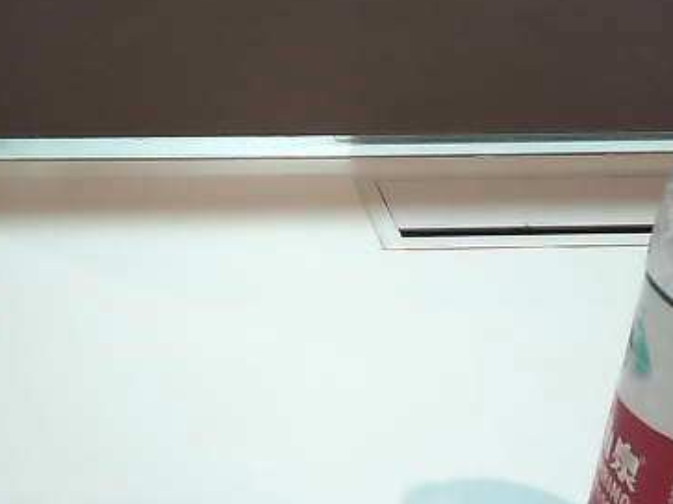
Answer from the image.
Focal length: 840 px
### Estimate depth: point column 95, row 464.
[1] 34.6 cm
[2] 52.0 cm
1

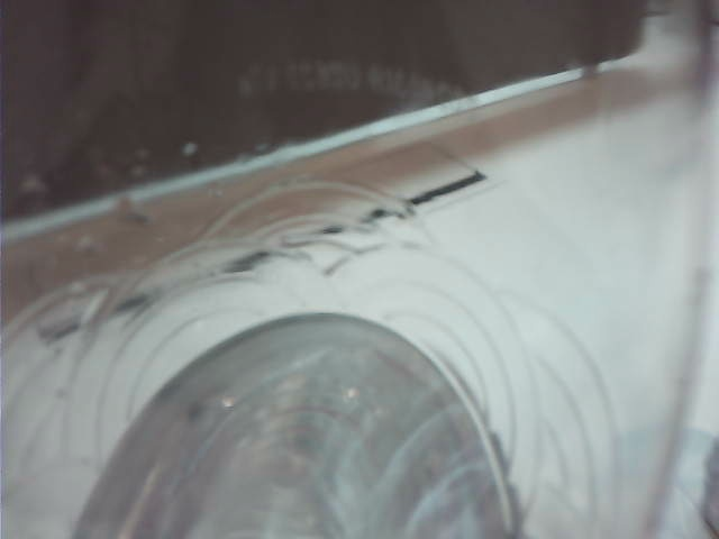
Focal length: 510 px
### Estimate depth: point column 100, row 106.
[1] 60.1 cm
[2] 39.8 cm
2

